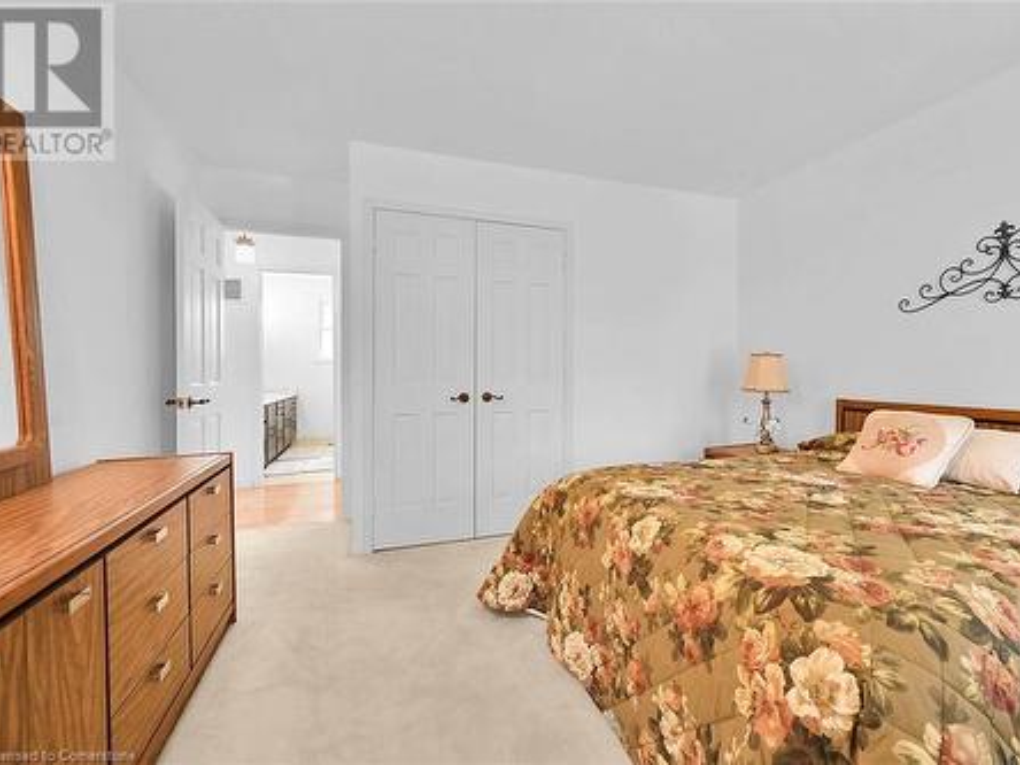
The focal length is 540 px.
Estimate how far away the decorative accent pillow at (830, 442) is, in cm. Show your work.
Edge pixels: (797, 443), (853, 443)
Actual size ≈ 29.5 cm
Size in pixels = 853 − 797 = 56 px
Depth = focal length × actual size ÷ size in pixels = 540 × 29.5 ÷ 56 = 284.5 cm
